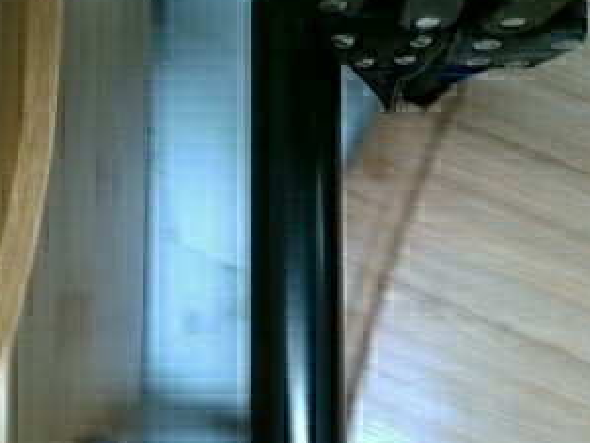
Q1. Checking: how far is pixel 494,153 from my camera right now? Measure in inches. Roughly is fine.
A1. around 8 in

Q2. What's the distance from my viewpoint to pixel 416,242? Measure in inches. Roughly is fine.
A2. around 8 in

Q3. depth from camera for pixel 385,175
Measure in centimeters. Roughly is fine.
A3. around 20 cm

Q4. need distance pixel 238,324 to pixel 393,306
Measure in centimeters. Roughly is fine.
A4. around 5 cm

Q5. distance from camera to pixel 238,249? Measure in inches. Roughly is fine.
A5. around 8 in

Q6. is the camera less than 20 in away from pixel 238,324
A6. yes

